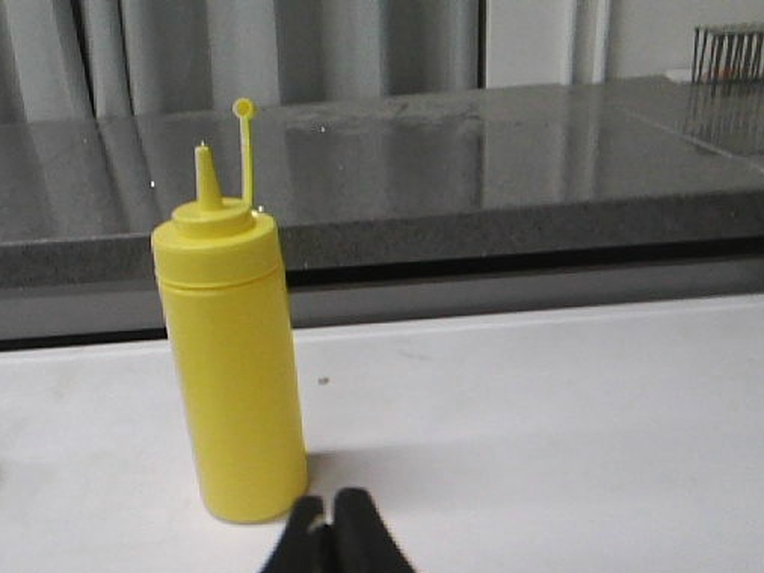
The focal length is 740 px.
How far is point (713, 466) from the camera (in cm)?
40.4
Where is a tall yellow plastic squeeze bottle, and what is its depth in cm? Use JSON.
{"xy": [219, 268], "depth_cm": 32.9}
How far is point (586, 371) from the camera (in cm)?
50.7
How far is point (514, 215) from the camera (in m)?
0.557
